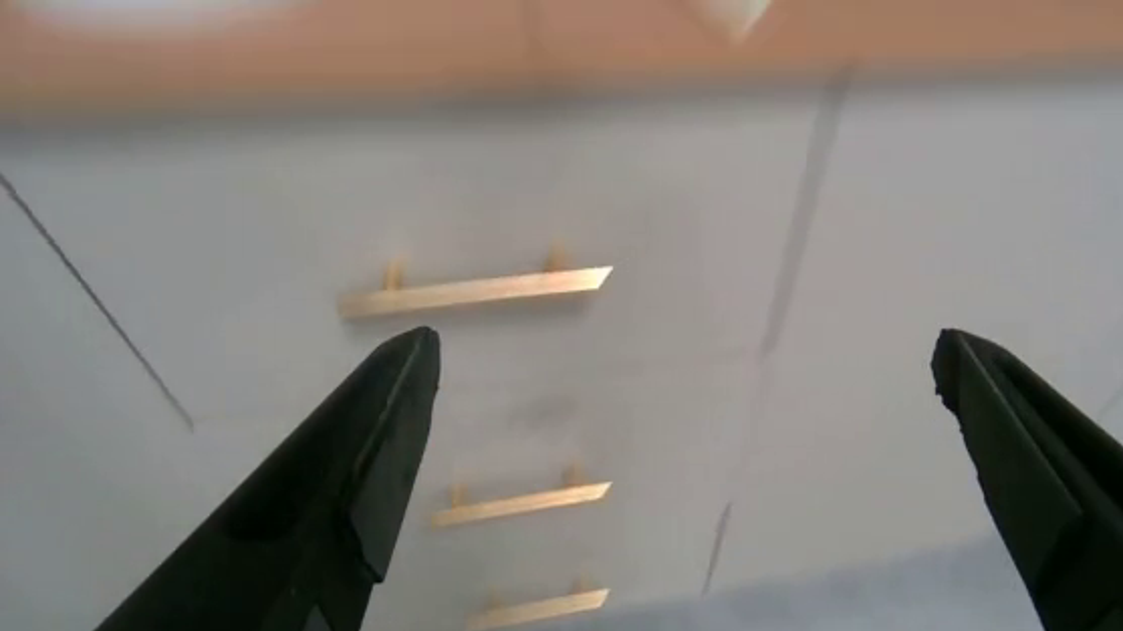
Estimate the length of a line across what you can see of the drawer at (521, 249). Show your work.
True size ≈ 40.2 cm
Opposite edges: (84, 277), (787, 233)
Size in pixels = √((787 - 84)² + (277 - 233)²) = 704 px
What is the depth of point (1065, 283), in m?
0.545
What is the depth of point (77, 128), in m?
0.283
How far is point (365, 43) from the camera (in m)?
0.311
